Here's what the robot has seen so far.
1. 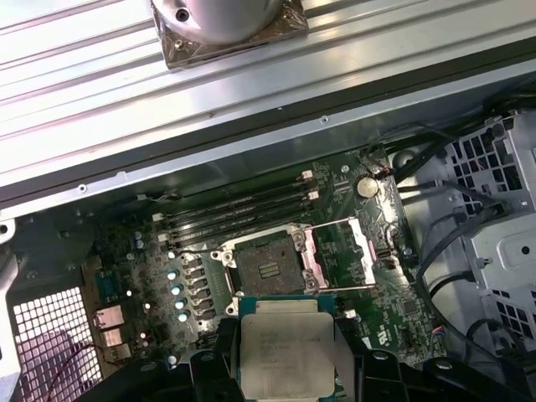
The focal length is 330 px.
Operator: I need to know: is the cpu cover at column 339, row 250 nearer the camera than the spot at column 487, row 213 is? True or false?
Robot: false
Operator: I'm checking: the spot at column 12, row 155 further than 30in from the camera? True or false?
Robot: false
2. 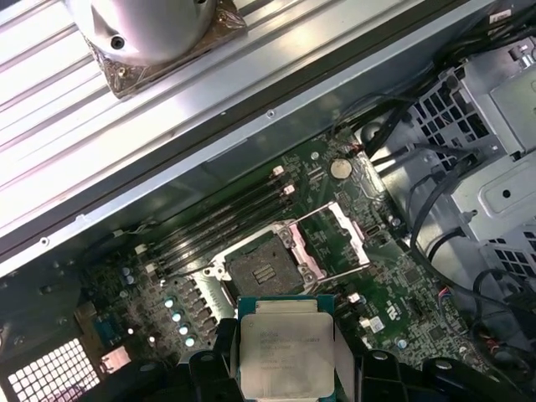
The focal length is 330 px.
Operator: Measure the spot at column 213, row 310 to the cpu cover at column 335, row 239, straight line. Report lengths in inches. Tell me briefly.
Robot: They're about 5.3in apart.
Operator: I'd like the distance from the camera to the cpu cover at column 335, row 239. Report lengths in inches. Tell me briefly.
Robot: 12.6in or so.
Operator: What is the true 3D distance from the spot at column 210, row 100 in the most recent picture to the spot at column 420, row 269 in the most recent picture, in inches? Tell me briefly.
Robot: Roughly 10.8in.
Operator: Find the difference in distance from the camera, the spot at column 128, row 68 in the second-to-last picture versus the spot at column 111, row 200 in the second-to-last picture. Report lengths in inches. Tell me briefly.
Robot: It's 3.9in deeper.
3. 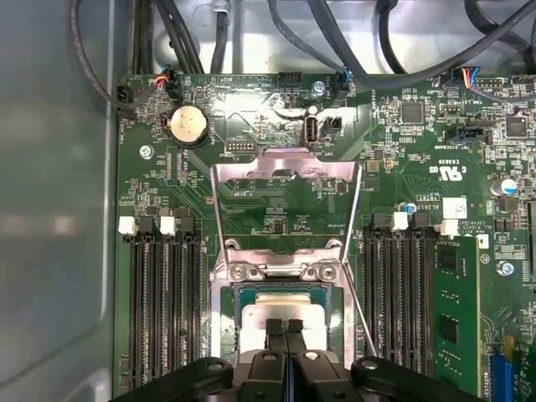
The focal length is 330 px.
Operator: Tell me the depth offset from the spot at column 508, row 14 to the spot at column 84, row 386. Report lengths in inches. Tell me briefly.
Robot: That's about -1.8in.
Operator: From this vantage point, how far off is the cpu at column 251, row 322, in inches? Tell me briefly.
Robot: It's roughly 6.5in from the lens.
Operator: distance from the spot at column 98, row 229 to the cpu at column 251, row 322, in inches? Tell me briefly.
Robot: Around 3.6in.
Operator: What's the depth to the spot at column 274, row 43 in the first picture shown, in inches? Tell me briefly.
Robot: Its depth is about 14.3in.
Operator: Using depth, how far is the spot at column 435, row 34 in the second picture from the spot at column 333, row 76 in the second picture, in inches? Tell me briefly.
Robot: About 2.4in apart.
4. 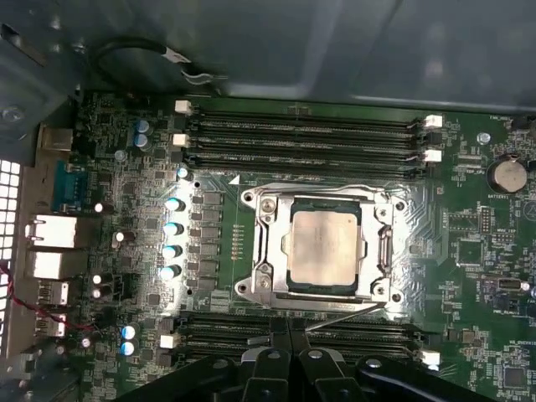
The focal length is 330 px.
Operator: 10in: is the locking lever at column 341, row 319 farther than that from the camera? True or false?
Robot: false
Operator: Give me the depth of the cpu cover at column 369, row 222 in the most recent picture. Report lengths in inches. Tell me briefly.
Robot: Maybe 7.8in.
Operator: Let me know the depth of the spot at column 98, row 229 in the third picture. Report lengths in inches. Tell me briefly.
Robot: I'd estimate 6.6in.
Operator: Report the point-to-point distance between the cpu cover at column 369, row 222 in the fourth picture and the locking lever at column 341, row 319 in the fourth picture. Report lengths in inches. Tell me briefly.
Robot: My estimate is 2.4in.
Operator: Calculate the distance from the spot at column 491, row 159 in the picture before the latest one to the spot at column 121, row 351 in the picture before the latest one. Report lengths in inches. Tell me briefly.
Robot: It comes to 8.9in.
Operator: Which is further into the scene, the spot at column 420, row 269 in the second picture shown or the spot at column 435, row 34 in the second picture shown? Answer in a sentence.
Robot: My answer is the spot at column 420, row 269 in the second picture shown.
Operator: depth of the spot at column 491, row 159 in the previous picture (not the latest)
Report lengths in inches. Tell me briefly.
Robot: The depth is 7.1in.
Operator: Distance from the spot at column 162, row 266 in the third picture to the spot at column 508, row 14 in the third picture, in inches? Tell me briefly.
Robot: Approximately 9.9in.
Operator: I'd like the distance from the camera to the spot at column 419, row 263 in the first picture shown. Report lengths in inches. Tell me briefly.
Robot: Depth: 12.4in.
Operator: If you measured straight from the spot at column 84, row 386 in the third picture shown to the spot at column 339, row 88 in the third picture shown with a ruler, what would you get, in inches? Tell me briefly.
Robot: Looks like 7.6in.
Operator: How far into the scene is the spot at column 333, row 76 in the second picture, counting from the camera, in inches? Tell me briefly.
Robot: 7.0in from the camera.
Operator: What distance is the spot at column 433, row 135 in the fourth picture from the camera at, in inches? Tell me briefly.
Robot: 7.5in.
